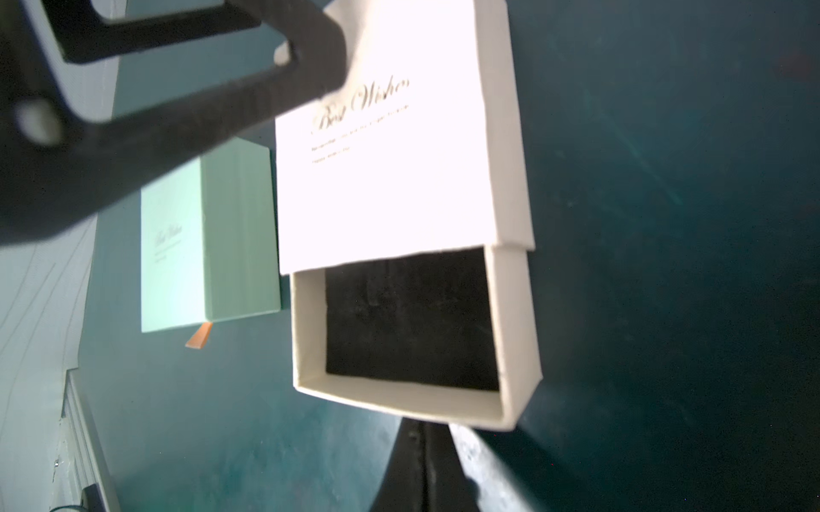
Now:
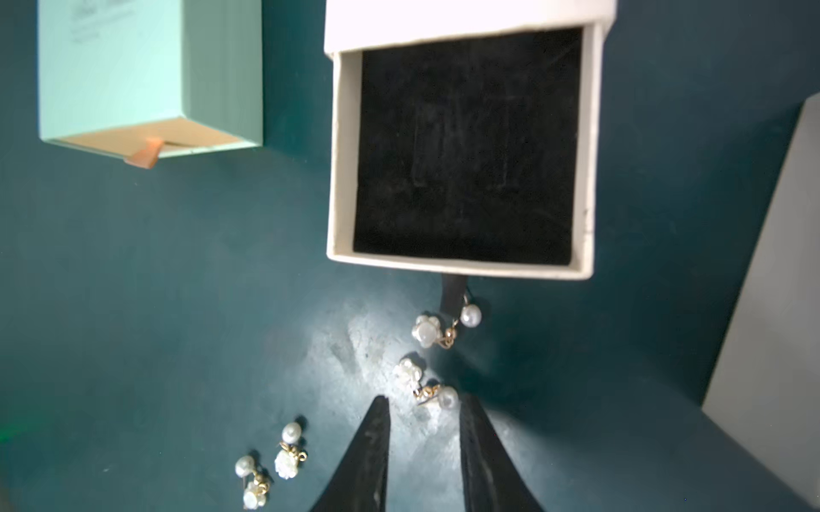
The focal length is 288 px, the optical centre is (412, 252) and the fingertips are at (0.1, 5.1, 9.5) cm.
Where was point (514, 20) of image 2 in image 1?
[413, 249]
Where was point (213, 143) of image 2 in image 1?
[245, 318]
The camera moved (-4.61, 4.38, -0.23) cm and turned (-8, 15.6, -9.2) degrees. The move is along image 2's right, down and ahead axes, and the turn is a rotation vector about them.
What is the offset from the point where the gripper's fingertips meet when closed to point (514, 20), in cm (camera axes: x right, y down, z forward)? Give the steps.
Match in image 1: (413, 249)
Lens distortion: small
With the camera's turn undone = (413, 249) rotated by (8, -15.6, 9.2) degrees = (336, 201)
Shift in y = 201 − 20 = 181 px
Pixels from centre = 201 − 252 = -51 px
Depth = (focal length × move down − pixels from centre × move ahead) / shift = (288 × 4.38 − (-51) × (-0.23)) / 181 = (1261.44 − 11.73) / 181 = 1249.71 / 181 = 6.9 cm
Right of the camera ≈ 2.4 cm
Down from the camera ≈ -5.2 cm
From the fingertips = (right, down, depth) − fingertips = (2.4, -5.2, 6.9) − (0.1, 5.1, 9.5) = (2.3, -10.3, -2.6) cm
Would the fingertips close on that exact spot? no
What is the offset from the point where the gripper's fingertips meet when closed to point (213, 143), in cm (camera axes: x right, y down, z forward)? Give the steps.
Match in image 1: (245, 318)
Lens distortion: small, but non-square pixels can throw off triangulation
Estimated depth ≈ 14.0 cm
Right of the camera ≈ -9.7 cm
Down from the camera ≈ -5.0 cm
From the fingertips = (right, down, depth) − fingertips = (-9.7, -5.0, 14.0) − (0.1, 5.1, 9.5) = (-9.8, -10.1, 4.5) cm
Would the fingertips close on that exact spot? no
